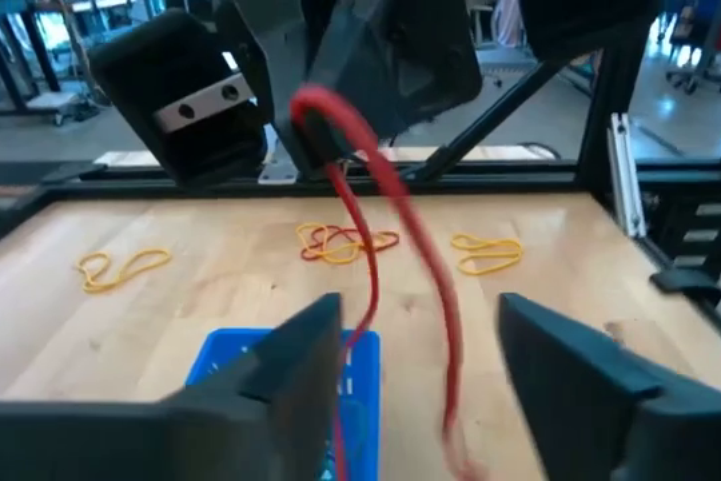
Straight-line range from the fingertips to the blue basket at pixel [227, 342]: 8 in.
